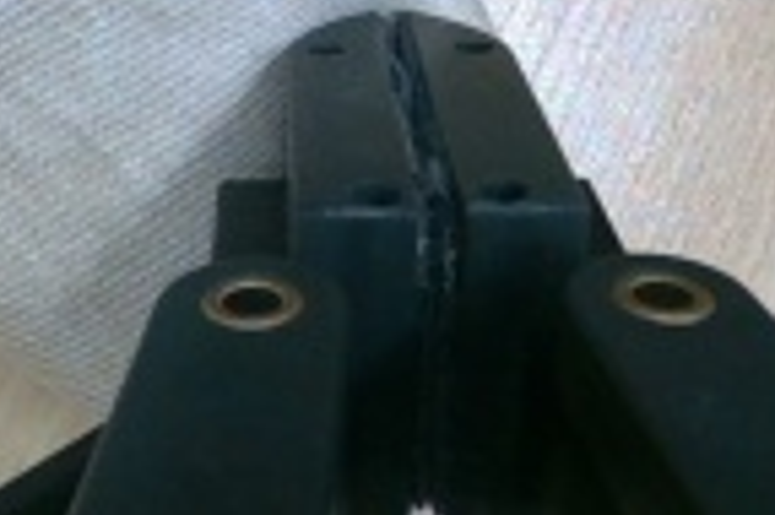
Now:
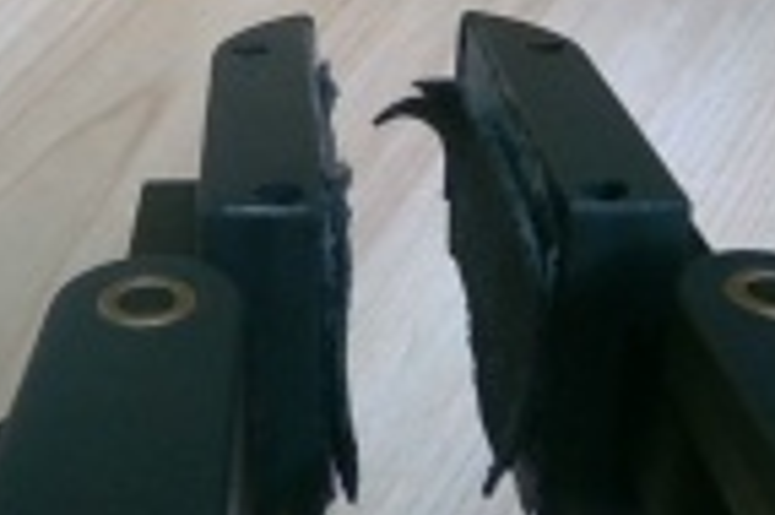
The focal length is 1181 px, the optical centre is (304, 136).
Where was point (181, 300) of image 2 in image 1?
on the gripper
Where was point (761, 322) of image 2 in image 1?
on the gripper
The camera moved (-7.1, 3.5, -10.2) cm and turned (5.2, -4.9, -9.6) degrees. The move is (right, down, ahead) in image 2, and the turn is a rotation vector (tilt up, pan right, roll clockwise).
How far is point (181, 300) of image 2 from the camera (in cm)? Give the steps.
Match in image 1: it moves with the camera, so can't triangulate
Depth by eye ≈ 7.6 cm
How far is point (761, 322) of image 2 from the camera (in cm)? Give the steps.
Match in image 1: it moves with the camera, so can't triangulate
Depth by eye ≈ 7.1 cm
